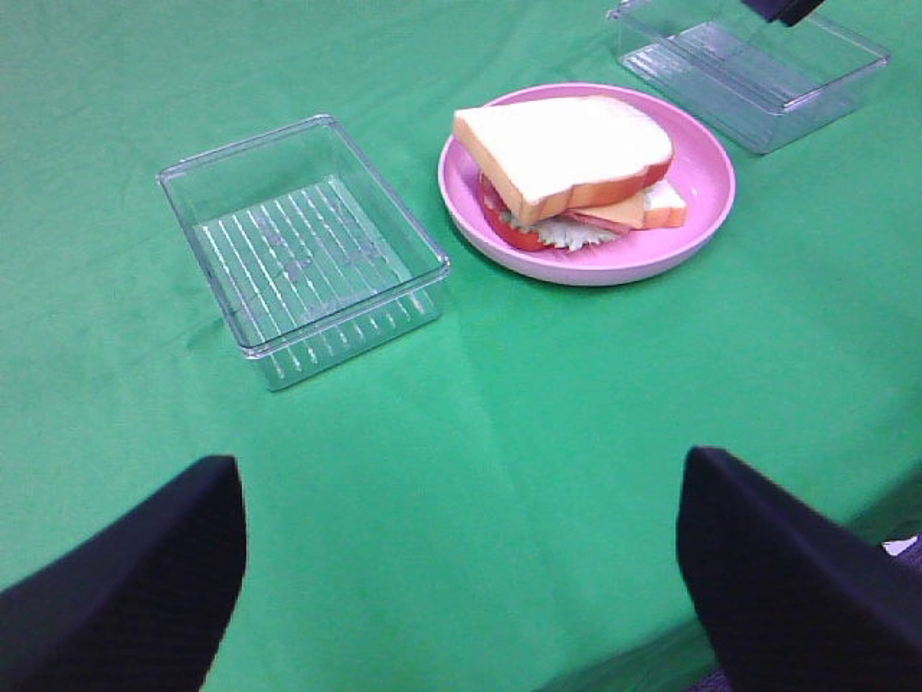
gripper axis vs the white toy bread slice at (555, 154): inside 5 centimetres? Return a boolean.
Answer: false
What depth would a depth sensor at the camera report for the white toy bread slice at (555, 154)?
Answer: 47.8 centimetres
